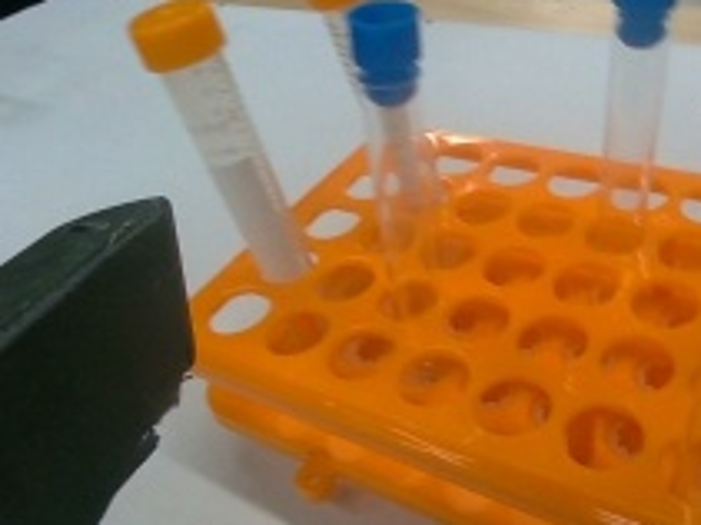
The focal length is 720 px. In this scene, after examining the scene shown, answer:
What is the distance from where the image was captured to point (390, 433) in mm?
174

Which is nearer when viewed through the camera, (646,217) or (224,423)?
(646,217)

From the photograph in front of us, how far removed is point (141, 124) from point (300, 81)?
0.096 meters

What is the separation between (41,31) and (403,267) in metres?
0.527

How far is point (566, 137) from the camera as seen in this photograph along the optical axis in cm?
33.3

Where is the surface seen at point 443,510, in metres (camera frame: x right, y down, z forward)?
(0.024, 0.062, 0.183)

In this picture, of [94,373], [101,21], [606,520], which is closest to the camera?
[94,373]

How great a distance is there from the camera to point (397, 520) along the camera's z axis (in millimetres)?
208

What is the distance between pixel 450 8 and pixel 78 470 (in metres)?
0.517

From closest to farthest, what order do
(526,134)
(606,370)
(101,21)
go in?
(606,370)
(526,134)
(101,21)

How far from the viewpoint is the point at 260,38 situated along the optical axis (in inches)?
20.51

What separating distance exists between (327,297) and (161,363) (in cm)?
13.4

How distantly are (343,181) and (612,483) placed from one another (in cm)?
14.9

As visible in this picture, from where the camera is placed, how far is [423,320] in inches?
7.70

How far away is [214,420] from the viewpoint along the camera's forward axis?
0.256 metres

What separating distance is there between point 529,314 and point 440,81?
0.819 ft

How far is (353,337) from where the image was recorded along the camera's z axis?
199 millimetres

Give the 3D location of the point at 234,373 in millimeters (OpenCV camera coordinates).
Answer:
(-30, 30, 205)

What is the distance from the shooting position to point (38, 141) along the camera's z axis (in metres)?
0.463

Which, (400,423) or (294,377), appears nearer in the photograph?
(400,423)

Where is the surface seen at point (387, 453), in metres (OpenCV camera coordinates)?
(0.009, 0.046, 0.179)

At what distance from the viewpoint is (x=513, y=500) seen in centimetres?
15.7

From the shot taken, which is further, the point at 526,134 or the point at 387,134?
the point at 526,134
